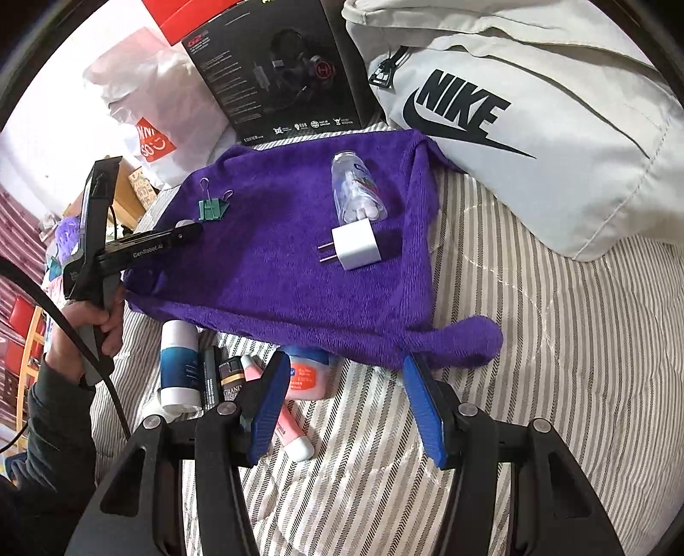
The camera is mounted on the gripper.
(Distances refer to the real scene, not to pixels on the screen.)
(1) If I drew a straight line from the spot at pixel 353,340 to the spot at pixel 272,444, how long would it be?
Solution: 3.9in
(2) What depth does the camera see the spot at pixel 506,150 at?
Solution: 5.5in
(3) i need the depth for the spot at pixel 272,444
Solution: 6.1in
(4) Check whether the spot at pixel 505,251 lies at a greater depth than the spot at pixel 353,340. Yes or no?
Solution: Yes
(5) Depth reading at the spot at pixel 250,491?
Solution: 5.4in
(6) Tell me how far into the scene the spot at pixel 509,114 sits, measured from the camera.
Solution: 4.7in
(7) Distance of the spot at pixel 505,251 relative to the spot at pixel 250,491?
Solution: 10.2in
(8) Depth to the spot at pixel 411,116, please.
Solution: 8.3in
